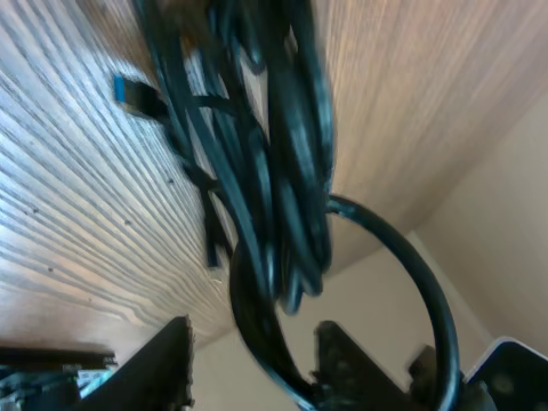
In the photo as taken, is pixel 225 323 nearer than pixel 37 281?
No

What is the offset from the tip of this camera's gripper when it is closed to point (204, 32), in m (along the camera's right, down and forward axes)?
(-0.024, -0.106, 0.058)

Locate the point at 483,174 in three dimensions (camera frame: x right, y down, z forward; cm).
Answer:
(39.5, -5.9, 71.2)

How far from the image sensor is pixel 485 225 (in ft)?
2.55

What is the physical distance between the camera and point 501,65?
1.252ft

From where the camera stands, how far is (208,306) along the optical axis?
2.002 ft

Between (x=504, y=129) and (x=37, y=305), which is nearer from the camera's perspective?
(x=37, y=305)

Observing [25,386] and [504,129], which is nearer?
[25,386]

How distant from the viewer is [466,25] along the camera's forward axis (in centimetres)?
28.4

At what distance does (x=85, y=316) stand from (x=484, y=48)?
0.47 meters

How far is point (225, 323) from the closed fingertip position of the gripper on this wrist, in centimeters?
75.8

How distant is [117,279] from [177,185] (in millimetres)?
143

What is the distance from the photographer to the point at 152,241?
32.3cm

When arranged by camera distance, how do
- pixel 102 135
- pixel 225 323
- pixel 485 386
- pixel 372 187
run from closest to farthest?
pixel 485 386 < pixel 102 135 < pixel 372 187 < pixel 225 323

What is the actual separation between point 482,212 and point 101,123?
0.78 m

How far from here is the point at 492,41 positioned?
32.6 centimetres

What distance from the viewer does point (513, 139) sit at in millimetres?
616

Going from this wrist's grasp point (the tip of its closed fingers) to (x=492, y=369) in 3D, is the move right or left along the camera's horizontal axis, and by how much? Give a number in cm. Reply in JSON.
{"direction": "right", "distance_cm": 10.7}

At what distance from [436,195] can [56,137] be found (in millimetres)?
734

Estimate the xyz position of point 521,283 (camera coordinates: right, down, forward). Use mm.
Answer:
(502, 159, 767)

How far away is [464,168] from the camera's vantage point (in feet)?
2.23

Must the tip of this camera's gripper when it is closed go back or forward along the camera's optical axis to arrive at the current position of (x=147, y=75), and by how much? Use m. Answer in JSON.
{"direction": "forward", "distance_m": 0.082}

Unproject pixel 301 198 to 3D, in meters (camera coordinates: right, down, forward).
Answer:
(0.008, -0.002, 0.105)

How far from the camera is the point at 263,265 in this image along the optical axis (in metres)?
0.11

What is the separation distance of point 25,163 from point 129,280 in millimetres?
209

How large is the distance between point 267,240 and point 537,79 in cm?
51.9

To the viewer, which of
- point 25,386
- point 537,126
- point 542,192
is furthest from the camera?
point 542,192
